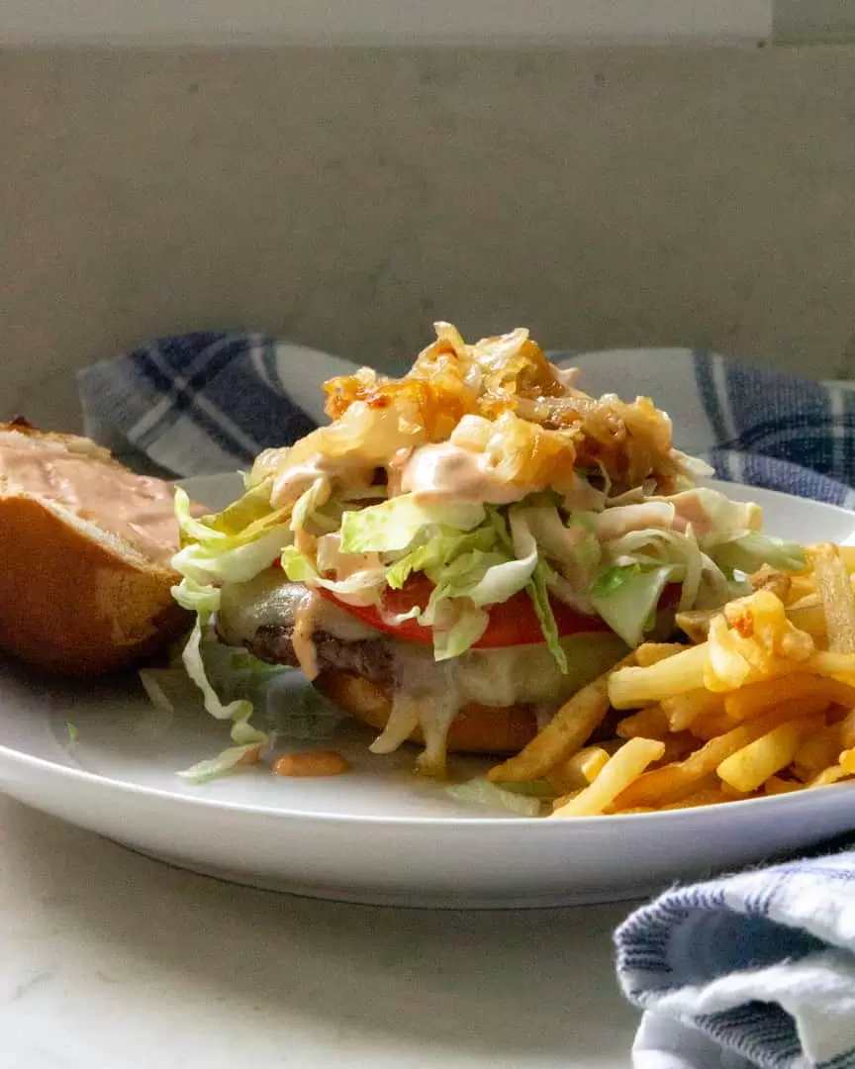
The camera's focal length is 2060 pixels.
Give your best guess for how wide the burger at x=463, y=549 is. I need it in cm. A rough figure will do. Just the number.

13

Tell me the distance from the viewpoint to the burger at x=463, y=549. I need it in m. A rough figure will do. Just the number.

0.44

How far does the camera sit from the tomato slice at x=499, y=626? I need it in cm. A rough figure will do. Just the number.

44

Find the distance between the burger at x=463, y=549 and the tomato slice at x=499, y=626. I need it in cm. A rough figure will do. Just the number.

2

